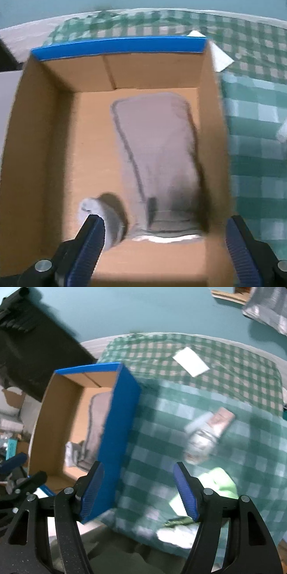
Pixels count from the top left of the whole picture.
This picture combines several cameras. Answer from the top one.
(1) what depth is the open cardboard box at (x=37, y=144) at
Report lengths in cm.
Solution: 28
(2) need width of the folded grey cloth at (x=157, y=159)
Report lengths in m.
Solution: 0.09
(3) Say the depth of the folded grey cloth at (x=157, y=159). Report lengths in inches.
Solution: 11
